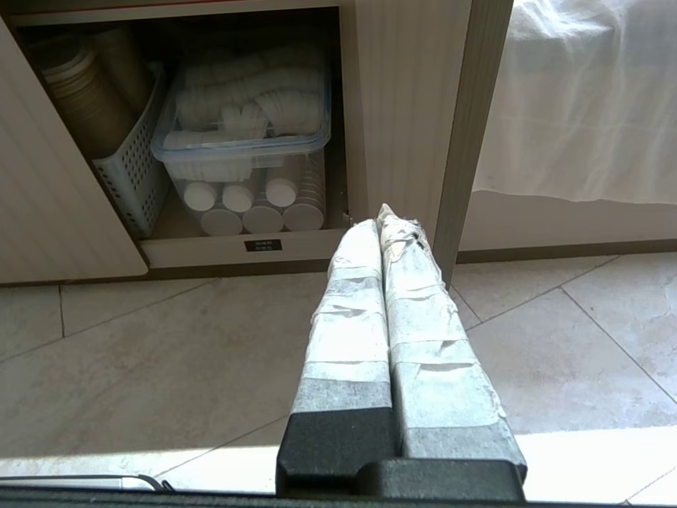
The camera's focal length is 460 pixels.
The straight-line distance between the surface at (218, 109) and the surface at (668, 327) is 926 mm.
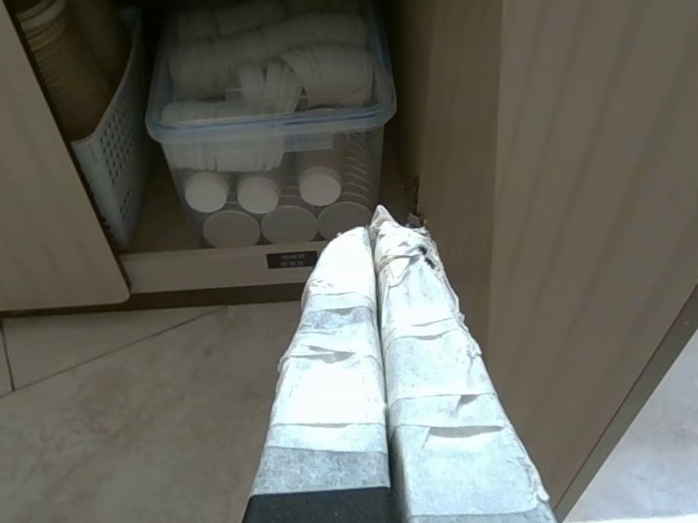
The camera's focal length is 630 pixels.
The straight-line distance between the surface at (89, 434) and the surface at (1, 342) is 223 mm.
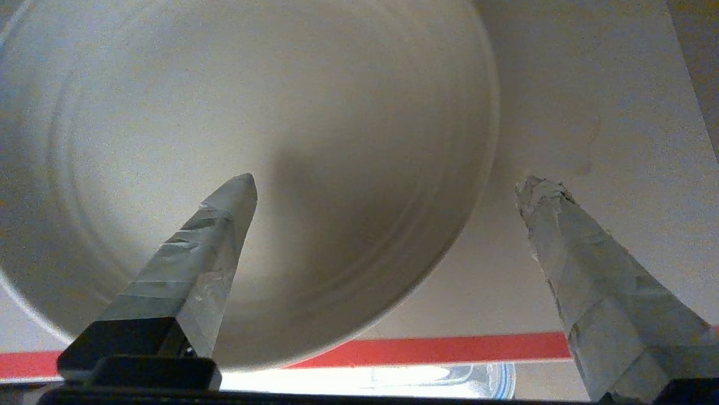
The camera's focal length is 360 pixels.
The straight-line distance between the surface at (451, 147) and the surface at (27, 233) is 168 mm.
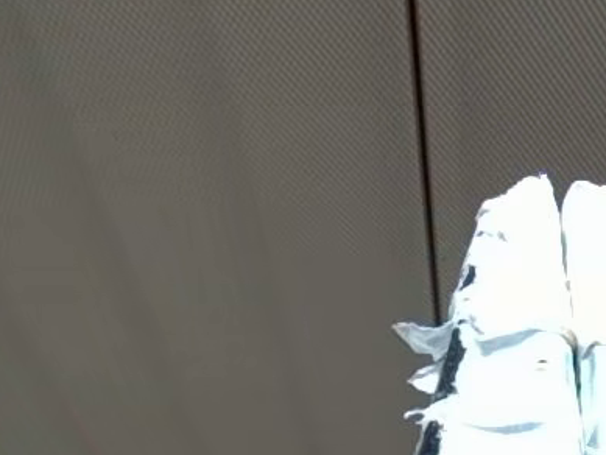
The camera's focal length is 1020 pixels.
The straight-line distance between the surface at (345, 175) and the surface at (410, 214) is 23 mm.
